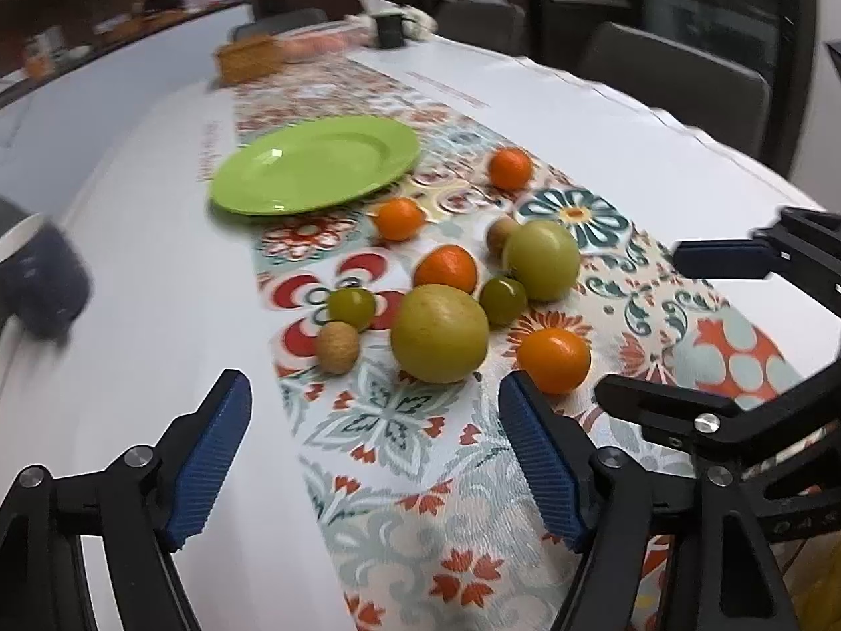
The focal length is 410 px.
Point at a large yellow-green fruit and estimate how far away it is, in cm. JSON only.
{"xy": [439, 334], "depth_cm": 17.9}
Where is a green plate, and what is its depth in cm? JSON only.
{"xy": [332, 160], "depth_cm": 42.3}
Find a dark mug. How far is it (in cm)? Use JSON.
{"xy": [40, 277], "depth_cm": 24.7}
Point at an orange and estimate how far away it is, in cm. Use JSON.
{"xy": [554, 356], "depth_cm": 17.4}
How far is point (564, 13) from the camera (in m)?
1.707
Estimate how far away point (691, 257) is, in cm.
14.9
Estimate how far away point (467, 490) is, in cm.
15.8
